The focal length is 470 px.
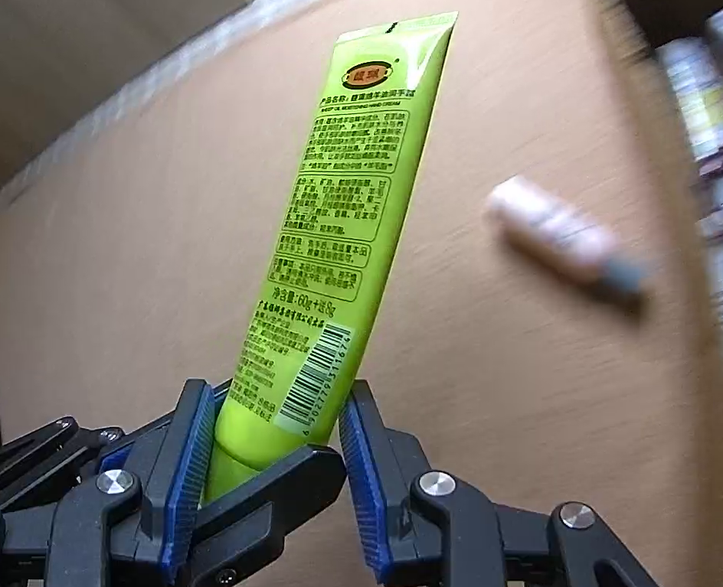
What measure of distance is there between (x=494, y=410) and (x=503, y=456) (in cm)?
1.9

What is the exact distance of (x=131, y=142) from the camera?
37.6 cm

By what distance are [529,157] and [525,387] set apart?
101 millimetres

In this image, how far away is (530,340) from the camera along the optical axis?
18.3 centimetres

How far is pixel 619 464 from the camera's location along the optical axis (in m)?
0.153

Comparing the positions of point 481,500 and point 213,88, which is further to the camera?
point 213,88

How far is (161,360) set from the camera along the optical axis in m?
0.280

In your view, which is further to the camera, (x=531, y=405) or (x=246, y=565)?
(x=531, y=405)

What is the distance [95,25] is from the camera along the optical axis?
0.352 m

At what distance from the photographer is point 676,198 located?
0.161 metres

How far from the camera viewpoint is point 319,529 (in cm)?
20.2

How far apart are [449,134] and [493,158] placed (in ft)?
0.091

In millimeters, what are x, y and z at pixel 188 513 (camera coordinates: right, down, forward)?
(-32, 44, 81)

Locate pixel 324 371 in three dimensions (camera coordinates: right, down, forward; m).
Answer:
(-0.008, 0.018, 0.108)

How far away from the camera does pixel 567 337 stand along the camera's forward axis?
0.576ft

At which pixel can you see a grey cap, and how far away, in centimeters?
(624, 275), 16.5 centimeters

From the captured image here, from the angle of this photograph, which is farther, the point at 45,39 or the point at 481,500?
the point at 45,39

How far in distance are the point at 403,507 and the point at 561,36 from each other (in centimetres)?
23.1
